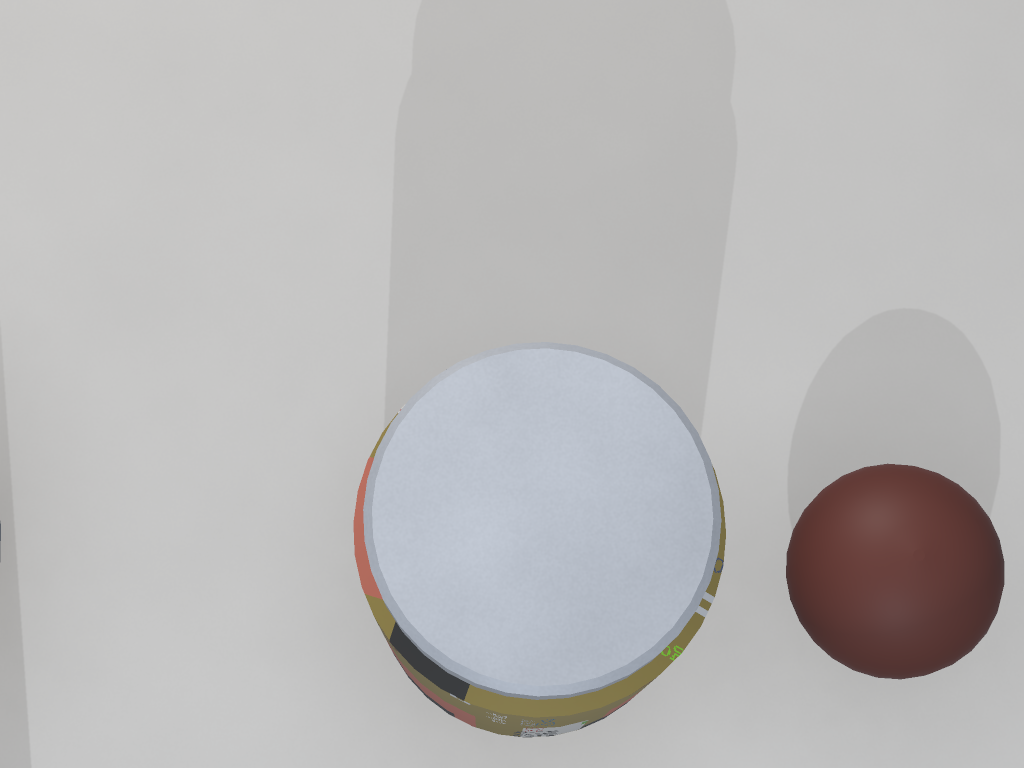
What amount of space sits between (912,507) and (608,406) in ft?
0.345

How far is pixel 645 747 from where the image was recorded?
49.9 cm

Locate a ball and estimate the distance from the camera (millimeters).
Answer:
[895,571], 455 millimeters

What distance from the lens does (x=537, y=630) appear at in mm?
387

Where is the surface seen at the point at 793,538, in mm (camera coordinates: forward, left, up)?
(481, -74, -41)

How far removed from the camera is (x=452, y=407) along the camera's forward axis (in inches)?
15.66

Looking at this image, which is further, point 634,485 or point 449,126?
point 449,126

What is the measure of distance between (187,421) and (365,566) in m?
0.129

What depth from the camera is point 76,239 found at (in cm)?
53.1

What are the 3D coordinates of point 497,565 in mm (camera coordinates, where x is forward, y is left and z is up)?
(390, 3, -39)

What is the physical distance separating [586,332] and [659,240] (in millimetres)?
35

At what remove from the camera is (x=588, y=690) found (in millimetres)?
387

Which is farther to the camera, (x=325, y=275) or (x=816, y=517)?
(x=325, y=275)

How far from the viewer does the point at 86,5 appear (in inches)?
21.58

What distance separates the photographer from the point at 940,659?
0.466 meters

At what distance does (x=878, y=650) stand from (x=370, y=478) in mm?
149

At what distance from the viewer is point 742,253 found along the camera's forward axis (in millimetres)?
533

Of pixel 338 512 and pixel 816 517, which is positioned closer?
pixel 816 517
